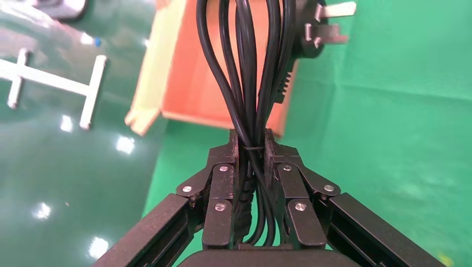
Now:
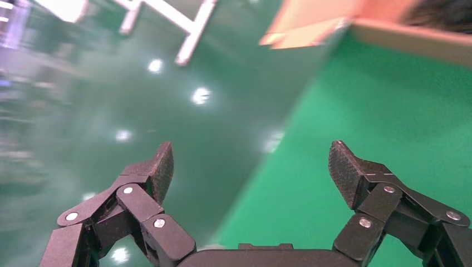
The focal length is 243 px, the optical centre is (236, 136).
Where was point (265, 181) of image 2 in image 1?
hidden
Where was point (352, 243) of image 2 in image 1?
on the gripper
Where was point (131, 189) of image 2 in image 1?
on the gripper
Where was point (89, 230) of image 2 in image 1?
on the gripper
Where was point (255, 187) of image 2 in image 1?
hidden
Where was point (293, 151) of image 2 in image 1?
hidden
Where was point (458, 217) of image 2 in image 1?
on the gripper
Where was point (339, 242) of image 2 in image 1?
on the gripper
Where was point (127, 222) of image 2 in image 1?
on the gripper
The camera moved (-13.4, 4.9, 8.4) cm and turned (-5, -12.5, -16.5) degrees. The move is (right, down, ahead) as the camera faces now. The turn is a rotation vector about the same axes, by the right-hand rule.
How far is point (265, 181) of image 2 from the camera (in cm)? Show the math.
Same point in image 1: hidden, so can't triangulate
Depth ~ 36.2 cm
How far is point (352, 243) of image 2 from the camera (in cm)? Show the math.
Same point in image 1: it moves with the camera, so can't triangulate
Depth ~ 7.5 cm
